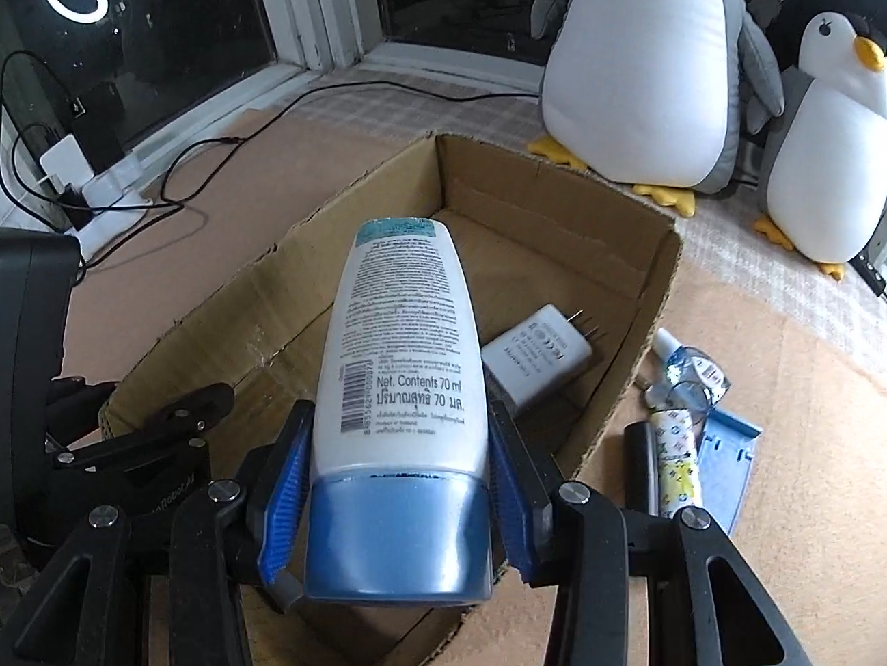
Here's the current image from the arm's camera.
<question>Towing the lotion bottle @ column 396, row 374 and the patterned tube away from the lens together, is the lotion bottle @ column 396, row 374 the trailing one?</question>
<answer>Yes</answer>
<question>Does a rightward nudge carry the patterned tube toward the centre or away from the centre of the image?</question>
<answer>Away from the centre</answer>
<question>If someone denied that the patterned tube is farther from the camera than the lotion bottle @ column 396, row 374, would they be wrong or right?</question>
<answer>Wrong</answer>
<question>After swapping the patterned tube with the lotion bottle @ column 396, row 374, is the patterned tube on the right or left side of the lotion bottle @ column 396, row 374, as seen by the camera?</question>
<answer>Left</answer>
